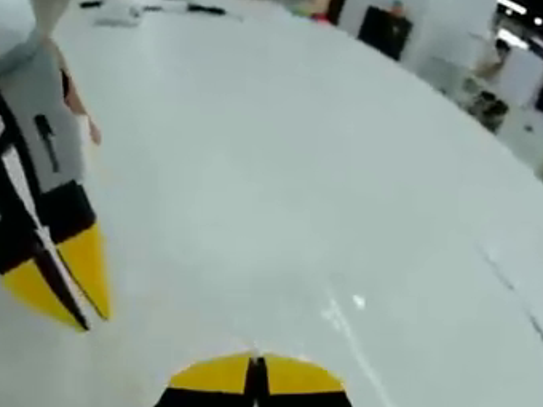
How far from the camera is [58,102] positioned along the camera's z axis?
0.121 metres

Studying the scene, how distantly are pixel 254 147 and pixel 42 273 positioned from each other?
33.0cm

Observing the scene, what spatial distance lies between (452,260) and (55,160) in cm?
41.9

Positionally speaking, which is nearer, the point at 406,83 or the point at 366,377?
the point at 366,377

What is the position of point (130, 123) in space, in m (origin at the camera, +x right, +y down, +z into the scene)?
(-0.180, -0.101, 0.397)

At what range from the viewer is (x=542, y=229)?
542mm

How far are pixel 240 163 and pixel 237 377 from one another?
32.3 cm

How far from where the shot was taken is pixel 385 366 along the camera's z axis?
25.0 centimetres

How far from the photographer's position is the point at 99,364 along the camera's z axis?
0.187m

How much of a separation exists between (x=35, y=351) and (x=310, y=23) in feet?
4.879

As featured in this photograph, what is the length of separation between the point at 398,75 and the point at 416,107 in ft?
0.951

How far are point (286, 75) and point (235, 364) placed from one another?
66.7 centimetres

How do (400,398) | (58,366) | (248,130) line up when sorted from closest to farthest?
(58,366) → (400,398) → (248,130)

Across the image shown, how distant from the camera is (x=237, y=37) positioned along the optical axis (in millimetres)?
819

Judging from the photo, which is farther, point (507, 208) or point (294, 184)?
point (507, 208)

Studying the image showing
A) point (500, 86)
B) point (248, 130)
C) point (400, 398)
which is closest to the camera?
point (400, 398)

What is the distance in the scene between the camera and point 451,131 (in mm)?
755

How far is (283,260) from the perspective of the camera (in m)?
0.307

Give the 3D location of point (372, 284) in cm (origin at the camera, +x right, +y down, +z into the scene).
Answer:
(9.9, 8.0, 31.5)

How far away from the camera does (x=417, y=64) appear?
2195mm

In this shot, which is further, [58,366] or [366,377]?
[366,377]

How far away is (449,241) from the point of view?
0.404m

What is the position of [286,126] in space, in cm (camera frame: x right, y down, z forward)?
(2.3, -11.5, 50.0)
